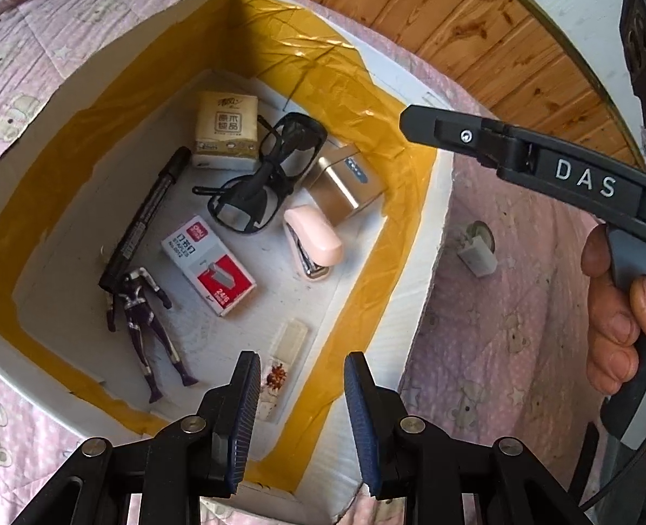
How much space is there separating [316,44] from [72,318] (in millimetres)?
284

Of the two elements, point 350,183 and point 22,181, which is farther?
point 350,183

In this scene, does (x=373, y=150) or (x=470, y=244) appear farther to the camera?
(x=470, y=244)

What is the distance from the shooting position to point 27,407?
0.492ft

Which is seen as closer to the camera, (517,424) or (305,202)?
(305,202)

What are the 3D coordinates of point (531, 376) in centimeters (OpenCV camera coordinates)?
(27.8, 14.5, 35.9)

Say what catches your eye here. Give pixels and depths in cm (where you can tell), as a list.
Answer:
- gold tin (341, 182): 26.5 cm
- tissue pack (227, 131): 25.4 cm
- clear lighter (284, 363)
- white cardboard box (417, 296): 17.1 cm
- pink stapler (311, 241): 24.8 cm
- black pen (144, 217): 21.0 cm

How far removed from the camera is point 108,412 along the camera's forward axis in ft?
0.405

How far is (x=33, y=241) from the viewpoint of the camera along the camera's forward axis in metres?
0.159

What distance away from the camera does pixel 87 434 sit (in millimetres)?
85

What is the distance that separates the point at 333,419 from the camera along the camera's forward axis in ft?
0.567

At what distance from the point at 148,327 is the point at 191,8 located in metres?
0.237

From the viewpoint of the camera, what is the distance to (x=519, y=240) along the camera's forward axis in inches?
17.58

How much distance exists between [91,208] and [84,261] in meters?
0.041

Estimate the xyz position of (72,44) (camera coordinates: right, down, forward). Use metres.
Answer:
(-0.272, -0.251, 0.233)

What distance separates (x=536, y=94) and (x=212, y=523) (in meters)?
0.757

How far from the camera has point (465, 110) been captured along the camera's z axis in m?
0.491

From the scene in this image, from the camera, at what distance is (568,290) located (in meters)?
0.495
